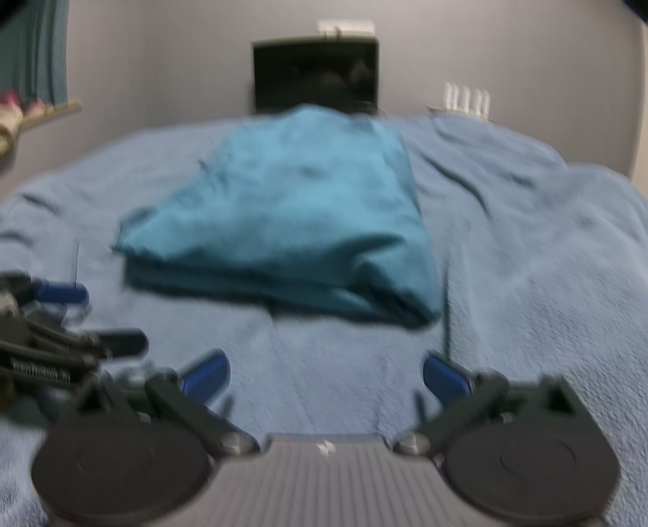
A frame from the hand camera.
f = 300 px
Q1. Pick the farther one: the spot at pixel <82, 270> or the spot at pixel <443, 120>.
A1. spot at pixel <443, 120>

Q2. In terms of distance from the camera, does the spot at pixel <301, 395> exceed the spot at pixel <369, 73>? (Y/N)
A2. N

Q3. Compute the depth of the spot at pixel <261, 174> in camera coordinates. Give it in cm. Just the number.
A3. 30

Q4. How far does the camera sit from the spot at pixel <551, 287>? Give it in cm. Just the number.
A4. 20

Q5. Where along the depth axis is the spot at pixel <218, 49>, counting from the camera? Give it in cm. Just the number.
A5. 168

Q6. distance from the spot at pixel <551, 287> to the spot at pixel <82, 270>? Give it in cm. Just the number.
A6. 47

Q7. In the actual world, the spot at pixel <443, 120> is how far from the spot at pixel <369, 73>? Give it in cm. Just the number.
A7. 104

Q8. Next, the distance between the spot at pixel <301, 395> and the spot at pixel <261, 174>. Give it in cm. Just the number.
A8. 23

